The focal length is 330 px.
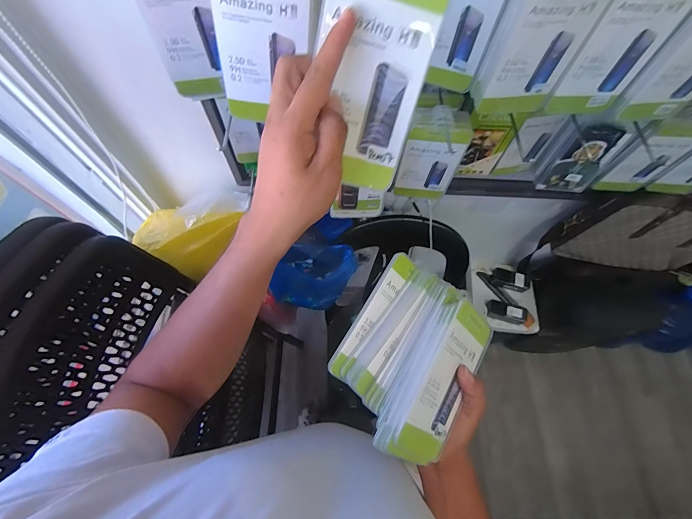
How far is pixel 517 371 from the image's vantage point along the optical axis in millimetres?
1410

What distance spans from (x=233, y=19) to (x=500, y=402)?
1.547 m

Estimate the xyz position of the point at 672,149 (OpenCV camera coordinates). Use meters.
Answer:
(0.527, -0.178, 0.541)

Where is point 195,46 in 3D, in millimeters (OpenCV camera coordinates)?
(-174, -246, 386)

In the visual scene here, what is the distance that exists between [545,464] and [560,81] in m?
1.437

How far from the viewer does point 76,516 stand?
201mm

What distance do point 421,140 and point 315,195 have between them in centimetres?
28.2

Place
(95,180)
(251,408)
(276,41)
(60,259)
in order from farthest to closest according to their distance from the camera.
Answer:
(251,408), (95,180), (60,259), (276,41)

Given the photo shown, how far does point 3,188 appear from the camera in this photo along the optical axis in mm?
482

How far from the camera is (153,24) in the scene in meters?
0.353

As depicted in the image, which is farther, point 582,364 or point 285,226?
point 582,364

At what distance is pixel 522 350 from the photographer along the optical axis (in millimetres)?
1367

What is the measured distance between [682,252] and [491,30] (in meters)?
0.834

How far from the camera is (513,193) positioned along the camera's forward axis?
2.714 feet

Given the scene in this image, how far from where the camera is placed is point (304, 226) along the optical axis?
28.5 centimetres

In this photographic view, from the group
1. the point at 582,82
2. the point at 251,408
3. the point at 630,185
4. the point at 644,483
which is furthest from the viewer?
the point at 644,483

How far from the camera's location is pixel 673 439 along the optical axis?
134.5 centimetres

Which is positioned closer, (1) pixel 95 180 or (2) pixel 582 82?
(2) pixel 582 82

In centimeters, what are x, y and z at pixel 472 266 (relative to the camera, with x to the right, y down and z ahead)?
(47.4, 2.8, 125.7)

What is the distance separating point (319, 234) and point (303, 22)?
0.539 m

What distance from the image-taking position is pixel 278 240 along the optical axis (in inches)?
11.35

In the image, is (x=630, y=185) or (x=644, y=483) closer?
(x=630, y=185)

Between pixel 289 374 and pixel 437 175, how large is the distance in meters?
1.113
